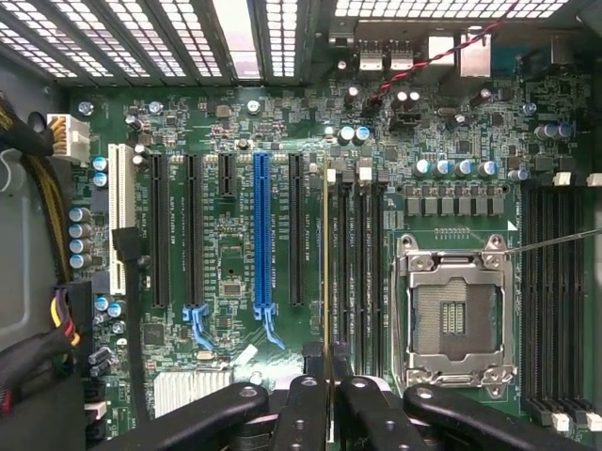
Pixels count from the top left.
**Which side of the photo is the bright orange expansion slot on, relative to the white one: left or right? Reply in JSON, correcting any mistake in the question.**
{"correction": "The brightly coloured expansion slot is blue, not orange", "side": "right"}

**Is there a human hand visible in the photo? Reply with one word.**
No

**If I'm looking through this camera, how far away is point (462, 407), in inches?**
3.7

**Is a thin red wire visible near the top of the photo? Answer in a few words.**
Yes, a red wire is there.

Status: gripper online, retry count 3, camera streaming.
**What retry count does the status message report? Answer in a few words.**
A retry count of 3.

